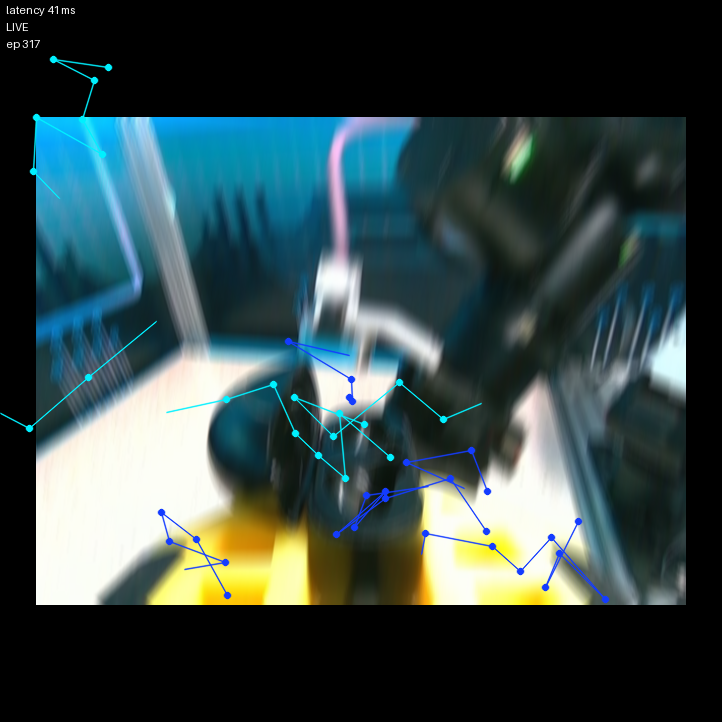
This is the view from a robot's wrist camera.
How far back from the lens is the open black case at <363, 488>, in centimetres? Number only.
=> 7.4
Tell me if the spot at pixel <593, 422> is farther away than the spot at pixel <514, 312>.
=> Yep
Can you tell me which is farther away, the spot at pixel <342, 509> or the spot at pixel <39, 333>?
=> spot at pixel <39, 333>
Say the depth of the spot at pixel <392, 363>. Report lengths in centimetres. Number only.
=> 73.3
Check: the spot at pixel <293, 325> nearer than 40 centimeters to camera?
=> Nope
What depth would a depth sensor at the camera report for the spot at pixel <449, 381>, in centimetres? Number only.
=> 18.0
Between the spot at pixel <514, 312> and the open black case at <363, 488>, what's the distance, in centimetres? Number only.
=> 14.1
